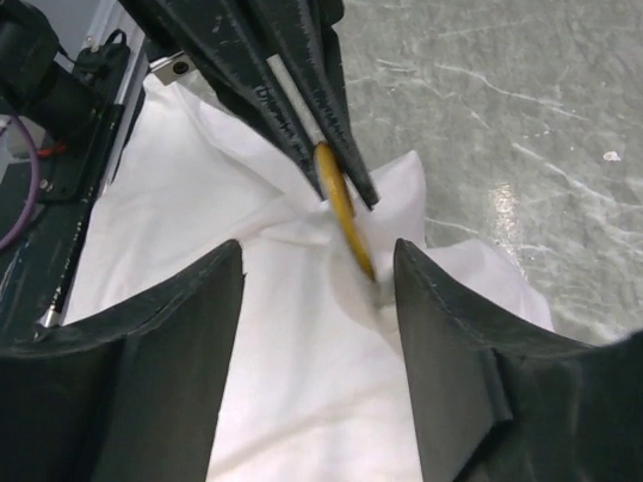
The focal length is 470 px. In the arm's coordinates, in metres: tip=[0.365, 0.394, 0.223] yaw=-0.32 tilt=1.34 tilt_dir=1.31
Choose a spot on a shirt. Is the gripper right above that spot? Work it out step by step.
Shirt: pixel (301, 363)
Going straight down, the gripper lands at: (402, 345)
Error right in the image ≈ -0.073 m
Error up in the image ≈ -0.009 m
Image right, in the arm's axes = (cos(yaw), sin(yaw)) = (cos(-0.32), sin(-0.32)) = (0.949, -0.315)
Image up, in the arm's axes = (-sin(yaw), cos(yaw)) = (0.315, 0.949)
Move = error right · image right + error up · image up = -0.073 · (0.949, -0.315) + (-0.009) · (0.315, 0.949) = (-0.072, 0.014) m
New position = tip + move = (0.365, 0.394) + (-0.072, 0.014) = (0.293, 0.408) m
Distance to move = √((-0.072)² + 0.014²) = 0.073 m
Lined up (within 0.02 m)? 0.073 ≥ 0.02, so no
